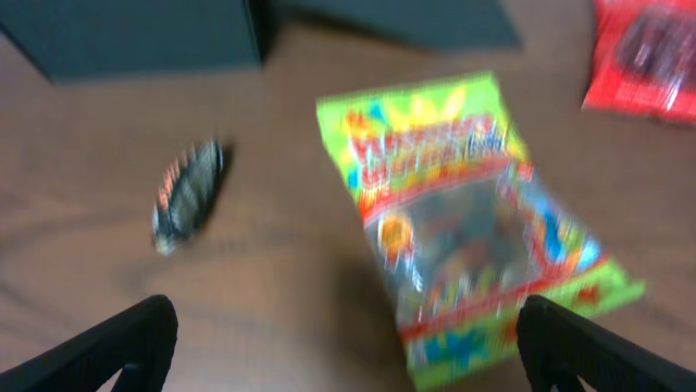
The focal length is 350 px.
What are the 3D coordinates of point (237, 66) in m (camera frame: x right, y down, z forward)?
(-0.093, -0.111, 0.306)

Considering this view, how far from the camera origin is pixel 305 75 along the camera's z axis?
305 millimetres

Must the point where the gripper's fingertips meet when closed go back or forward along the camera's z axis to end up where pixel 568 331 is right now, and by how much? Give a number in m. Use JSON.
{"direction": "back", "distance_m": 0.019}

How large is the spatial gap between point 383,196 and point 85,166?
222mm

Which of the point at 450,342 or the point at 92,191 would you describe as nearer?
the point at 450,342

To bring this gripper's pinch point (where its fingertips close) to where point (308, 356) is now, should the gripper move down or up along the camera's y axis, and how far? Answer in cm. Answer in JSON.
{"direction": "down", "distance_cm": 5.8}

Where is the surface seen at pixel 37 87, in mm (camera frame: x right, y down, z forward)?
(-260, -90, 296)

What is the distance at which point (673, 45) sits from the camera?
28.5cm

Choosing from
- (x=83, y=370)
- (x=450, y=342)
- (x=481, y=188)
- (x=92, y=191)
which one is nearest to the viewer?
(x=83, y=370)

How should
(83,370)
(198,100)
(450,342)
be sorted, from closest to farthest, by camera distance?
(83,370)
(450,342)
(198,100)

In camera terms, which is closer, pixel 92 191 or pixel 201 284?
pixel 201 284

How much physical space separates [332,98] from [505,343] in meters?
0.214

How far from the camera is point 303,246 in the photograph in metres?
0.233

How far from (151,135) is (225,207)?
0.092 metres

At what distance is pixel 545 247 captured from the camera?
204mm

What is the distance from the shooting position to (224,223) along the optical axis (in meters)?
0.240

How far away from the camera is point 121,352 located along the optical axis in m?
0.073

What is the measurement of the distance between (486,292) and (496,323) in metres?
0.017

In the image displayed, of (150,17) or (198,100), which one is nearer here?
(150,17)

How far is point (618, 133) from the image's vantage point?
27.9 centimetres

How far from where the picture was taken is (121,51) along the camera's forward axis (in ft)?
0.918

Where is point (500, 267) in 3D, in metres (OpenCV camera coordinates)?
(0.088, 0.041, 0.199)

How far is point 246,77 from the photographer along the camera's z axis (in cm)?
30.3

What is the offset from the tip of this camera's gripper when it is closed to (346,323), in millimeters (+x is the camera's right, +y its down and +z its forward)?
(1, 43, 116)

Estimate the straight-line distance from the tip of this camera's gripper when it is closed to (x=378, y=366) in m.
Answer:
0.124

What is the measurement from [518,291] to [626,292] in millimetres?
69

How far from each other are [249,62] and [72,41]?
131 mm
